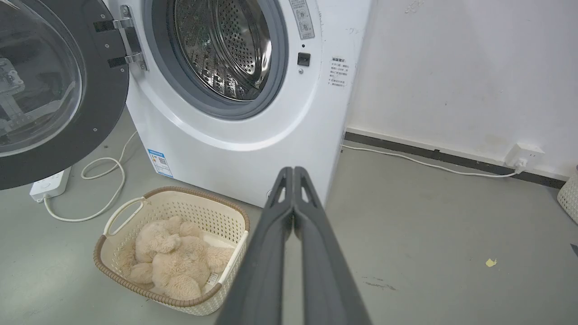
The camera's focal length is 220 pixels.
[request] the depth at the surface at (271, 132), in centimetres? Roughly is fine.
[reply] 52 centimetres
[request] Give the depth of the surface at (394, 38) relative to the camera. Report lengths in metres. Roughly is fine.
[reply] 0.76 metres
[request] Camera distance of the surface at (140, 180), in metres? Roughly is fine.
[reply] 0.80 metres
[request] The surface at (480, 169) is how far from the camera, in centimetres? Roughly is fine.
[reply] 91 centimetres
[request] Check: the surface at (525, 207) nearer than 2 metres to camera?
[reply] yes
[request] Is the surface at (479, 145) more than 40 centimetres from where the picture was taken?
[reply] yes
